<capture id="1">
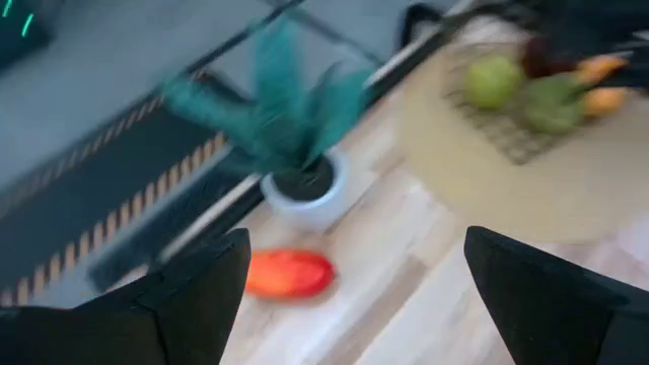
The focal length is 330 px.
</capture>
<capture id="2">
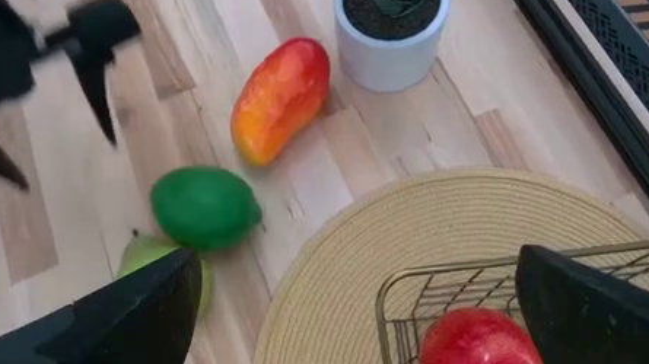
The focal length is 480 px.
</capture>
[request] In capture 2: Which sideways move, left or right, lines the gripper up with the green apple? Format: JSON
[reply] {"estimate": "left"}
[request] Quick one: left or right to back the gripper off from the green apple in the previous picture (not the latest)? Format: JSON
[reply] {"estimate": "left"}
